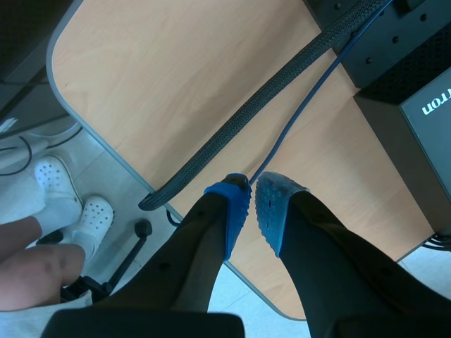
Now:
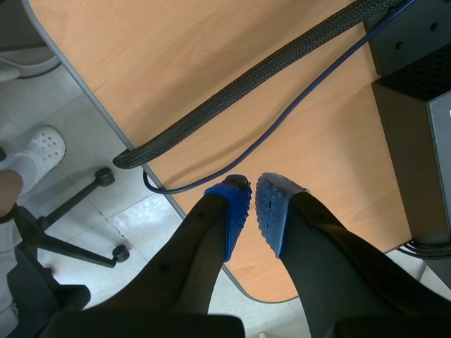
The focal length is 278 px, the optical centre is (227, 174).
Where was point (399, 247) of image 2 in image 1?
[424, 243]
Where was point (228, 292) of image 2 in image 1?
[272, 323]
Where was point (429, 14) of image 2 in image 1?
[387, 31]
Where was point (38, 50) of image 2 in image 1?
[62, 120]
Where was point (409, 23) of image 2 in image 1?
[372, 41]
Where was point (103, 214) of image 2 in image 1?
[137, 260]
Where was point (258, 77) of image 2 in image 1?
[250, 111]
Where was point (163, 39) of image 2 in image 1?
[165, 95]
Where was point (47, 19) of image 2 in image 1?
[72, 99]
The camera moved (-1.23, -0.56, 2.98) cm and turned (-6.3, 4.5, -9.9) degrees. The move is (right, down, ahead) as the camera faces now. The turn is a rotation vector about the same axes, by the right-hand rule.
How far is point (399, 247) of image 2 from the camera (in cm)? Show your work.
Match in image 1: (424, 243)
Lens distortion: small
Corrected for the turn = (424, 243) rotated by (6.3, -4.5, 9.9) degrees = (378, 237)
Parallax in x = 378 - 399 = -21 px
Pixels from centre = 378 - 227 = 151 px
Depth = (focal length * move right - pixels from centre * move ahead) / parallax = (278 * (-1.23) - 151 * 2.98) / (-21) = (-341.94 - 449.98) / (-21) = -791.92 / (-21) = 37.7 cm
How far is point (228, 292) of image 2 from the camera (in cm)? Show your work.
Match in image 1: (272, 323)
Lens distortion: small
Corrected for the turn = (272, 323) rotated by (6.3, -4.5, 9.9) degrees = (226, 288)
Parallax in y = 288 - 292 = -4 px, too small to triangulate
Estimated depth ~ 147.3 cm
